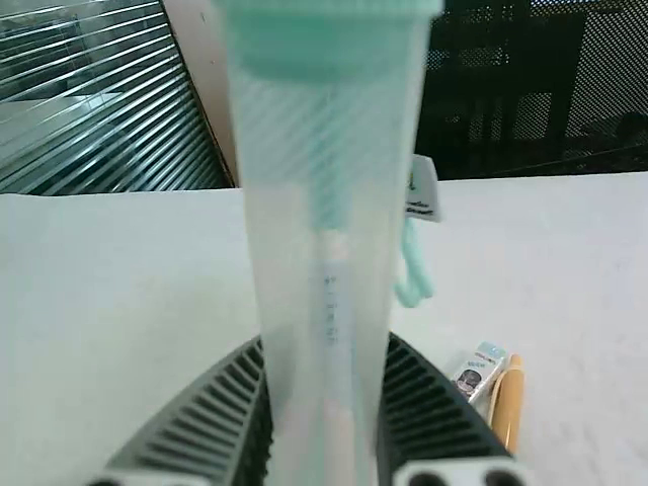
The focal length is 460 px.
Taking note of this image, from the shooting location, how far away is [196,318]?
32.9 cm

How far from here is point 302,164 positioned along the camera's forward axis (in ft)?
0.369

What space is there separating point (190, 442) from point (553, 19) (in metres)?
0.780

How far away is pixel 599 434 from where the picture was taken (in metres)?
0.219

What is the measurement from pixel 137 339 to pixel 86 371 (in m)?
0.036

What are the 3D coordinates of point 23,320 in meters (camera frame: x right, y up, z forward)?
(-0.240, -0.053, 0.368)

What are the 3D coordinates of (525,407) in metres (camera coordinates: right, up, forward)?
(0.105, -0.080, 0.238)

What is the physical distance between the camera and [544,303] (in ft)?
0.949

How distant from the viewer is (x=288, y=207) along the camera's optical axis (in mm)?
119

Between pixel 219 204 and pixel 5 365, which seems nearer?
pixel 5 365

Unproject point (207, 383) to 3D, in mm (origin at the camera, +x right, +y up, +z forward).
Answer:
(-39, -43, 152)

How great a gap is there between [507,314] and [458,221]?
0.359 feet

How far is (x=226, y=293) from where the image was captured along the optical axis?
0.346m

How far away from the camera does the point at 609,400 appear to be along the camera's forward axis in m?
0.231

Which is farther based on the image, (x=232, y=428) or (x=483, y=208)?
(x=483, y=208)

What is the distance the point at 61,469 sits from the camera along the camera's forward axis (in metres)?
0.249

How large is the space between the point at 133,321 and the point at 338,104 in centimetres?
28.9

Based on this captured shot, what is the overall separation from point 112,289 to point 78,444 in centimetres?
14.7

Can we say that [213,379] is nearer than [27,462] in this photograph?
Yes

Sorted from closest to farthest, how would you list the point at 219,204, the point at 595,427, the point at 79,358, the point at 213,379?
the point at 213,379, the point at 595,427, the point at 79,358, the point at 219,204

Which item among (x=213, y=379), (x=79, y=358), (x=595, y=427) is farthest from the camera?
(x=79, y=358)

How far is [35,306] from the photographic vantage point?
1.248 ft

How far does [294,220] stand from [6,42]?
2.859 feet
